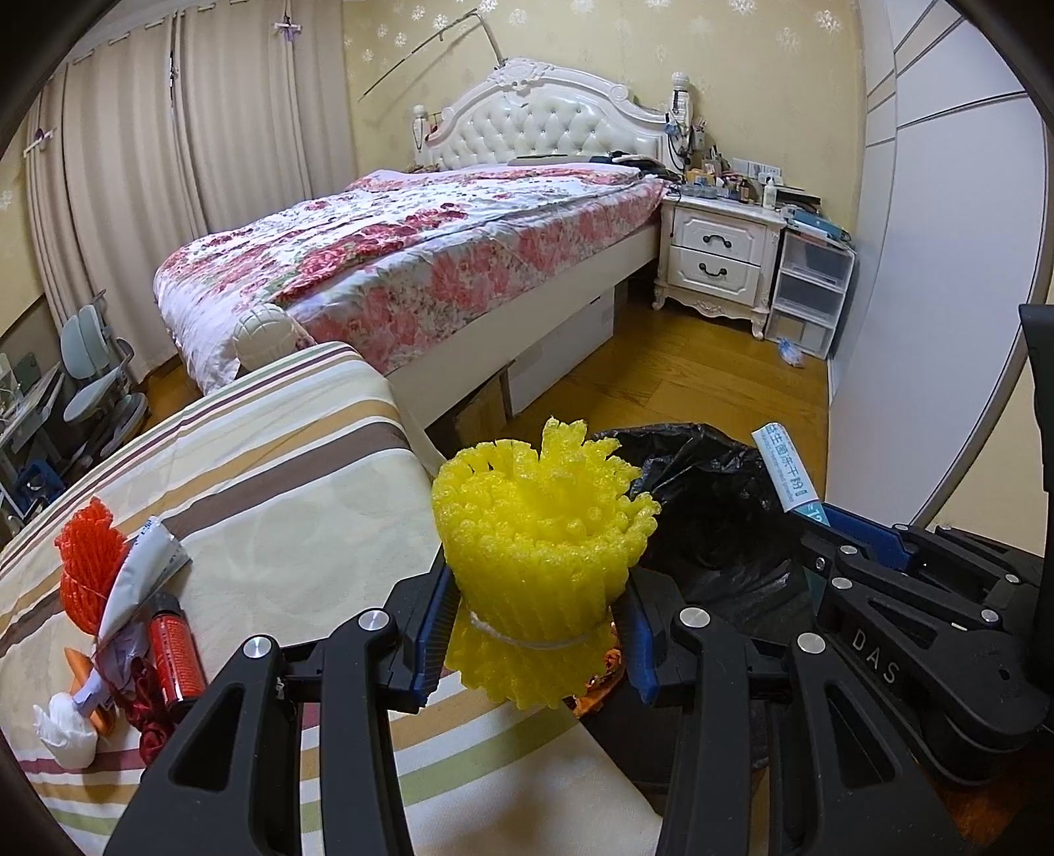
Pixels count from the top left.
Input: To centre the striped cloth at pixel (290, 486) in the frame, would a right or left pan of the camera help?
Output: left
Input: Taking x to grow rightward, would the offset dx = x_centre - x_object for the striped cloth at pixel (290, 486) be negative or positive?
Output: positive
